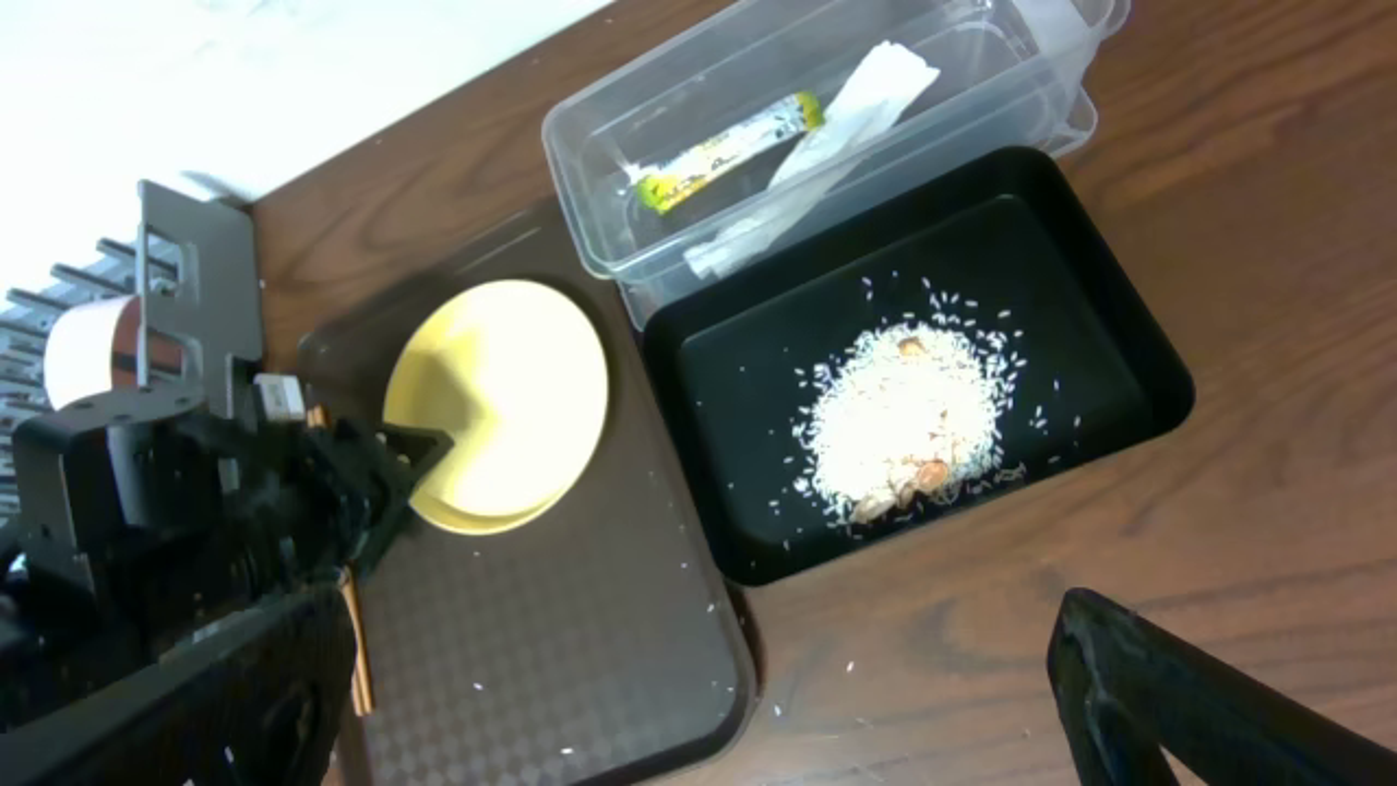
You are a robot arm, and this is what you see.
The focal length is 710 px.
- From this vantage point, how far off is the brown tray @ <564, 675>? Use cm. Digits only.
= 46.0
- how far away is the black tray @ <987, 232> from the camera in this shot
Use cm. Digits only.
= 44.6
- Is the width of the black tray @ <987, 232> above 40 cm? True or false?
= False.
- How long is the black tray @ <987, 232> at its longest point? Use cm. Digits only.
= 27.9
